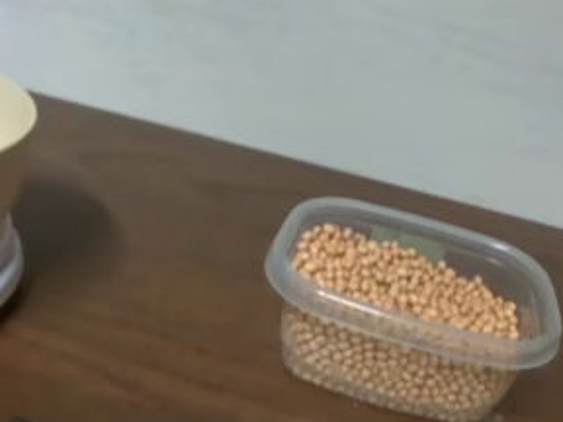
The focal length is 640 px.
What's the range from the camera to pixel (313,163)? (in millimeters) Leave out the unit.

623

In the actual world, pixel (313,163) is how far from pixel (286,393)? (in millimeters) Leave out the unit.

320

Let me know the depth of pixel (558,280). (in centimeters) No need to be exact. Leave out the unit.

50

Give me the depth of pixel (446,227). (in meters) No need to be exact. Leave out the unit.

0.39

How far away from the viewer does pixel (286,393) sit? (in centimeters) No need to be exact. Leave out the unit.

34

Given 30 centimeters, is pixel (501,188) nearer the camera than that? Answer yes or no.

no

